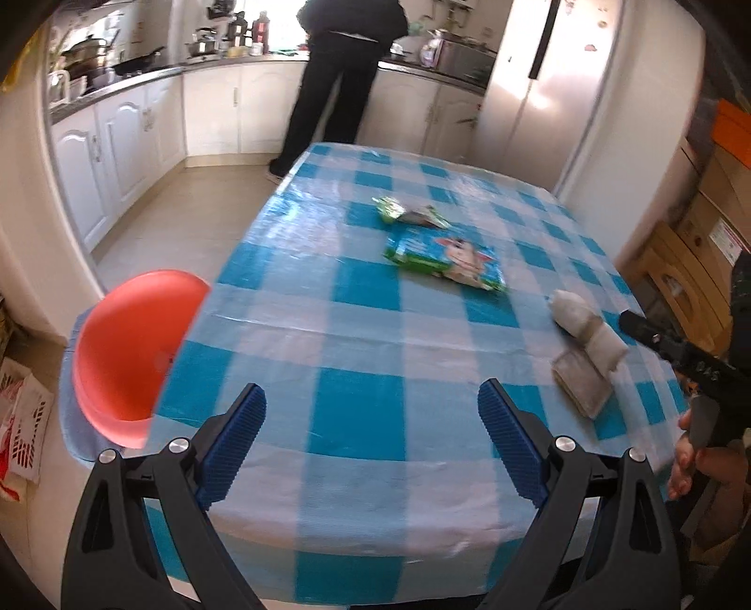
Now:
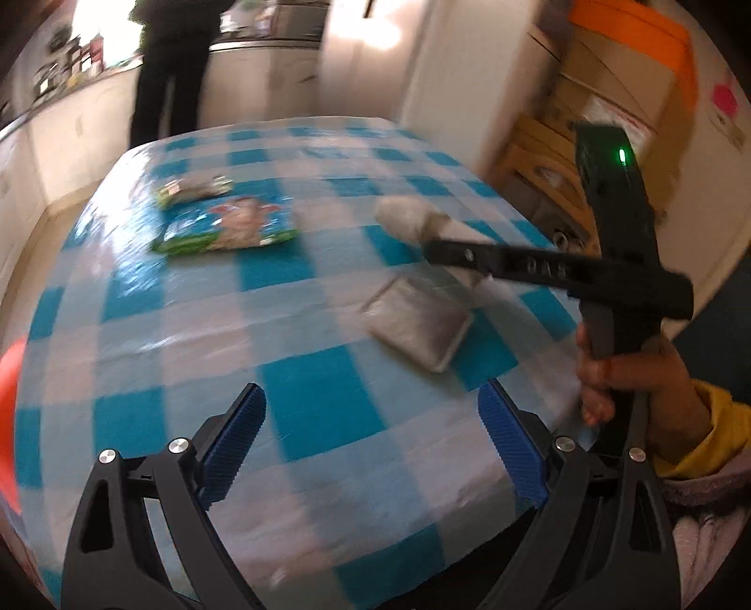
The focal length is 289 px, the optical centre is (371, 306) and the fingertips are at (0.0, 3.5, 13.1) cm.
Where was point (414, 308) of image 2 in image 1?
[582, 371]
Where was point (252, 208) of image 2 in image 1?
[471, 252]
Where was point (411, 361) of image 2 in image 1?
[577, 407]
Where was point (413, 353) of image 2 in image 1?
[580, 401]
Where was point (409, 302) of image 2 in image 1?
[579, 366]
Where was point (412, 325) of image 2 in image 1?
[581, 382]
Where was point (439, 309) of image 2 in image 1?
[595, 377]
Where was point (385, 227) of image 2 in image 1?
[556, 317]
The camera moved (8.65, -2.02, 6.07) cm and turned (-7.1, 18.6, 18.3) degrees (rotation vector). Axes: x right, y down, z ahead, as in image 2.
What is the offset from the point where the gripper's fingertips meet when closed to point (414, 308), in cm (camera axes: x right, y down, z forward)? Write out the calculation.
In image 1: (582, 371)
Lens distortion: too large to triangulate
Estimated depth: about 18.8 cm
Right of the camera = (x - centre x) * depth / focal length = (414 - 371) * 18.8 / 289 = 2.8 cm
Down from the camera = (y - centre y) * depth / focal length = (308 - 306) * 18.8 / 289 = 0.1 cm
Offset = (right, down, depth) - fingertips = (2.8, 0.1, 18.8) - (0.0, 3.5, 13.1) = (2.8, -3.4, 5.7) cm
Between the fingers? no
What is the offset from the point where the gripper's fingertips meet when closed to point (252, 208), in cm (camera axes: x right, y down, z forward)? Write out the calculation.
In image 1: (471, 252)
Lens distortion: too large to triangulate
Estimated depth: about 22.8 cm
Right of the camera: about -10.5 cm
Down from the camera: about -8.7 cm
Offset = (right, down, depth) - fingertips = (-10.5, -8.7, 22.8) - (0.0, 3.5, 13.1) = (-10.5, -12.2, 9.7) cm
Between the fingers? no
